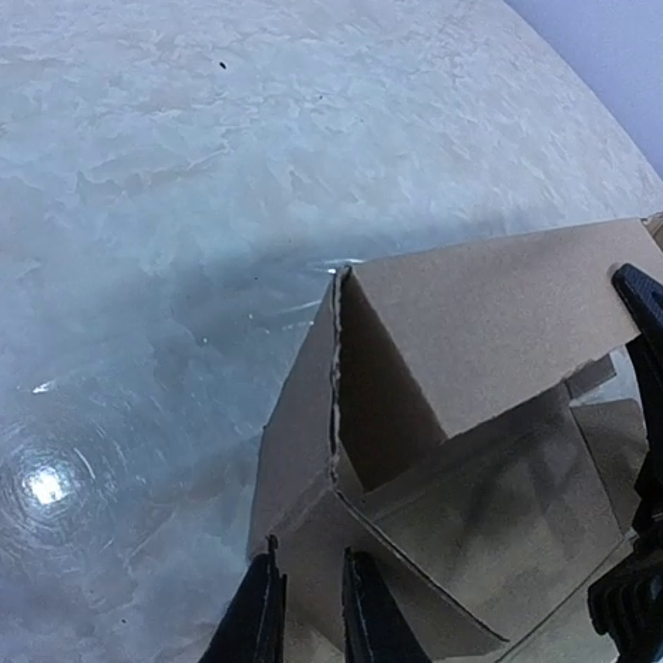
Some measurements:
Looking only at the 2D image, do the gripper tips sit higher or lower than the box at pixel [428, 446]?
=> Lower
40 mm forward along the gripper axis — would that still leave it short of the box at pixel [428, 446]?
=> No
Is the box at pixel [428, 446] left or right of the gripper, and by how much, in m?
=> 0.027 to the right
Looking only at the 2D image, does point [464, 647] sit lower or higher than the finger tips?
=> Lower
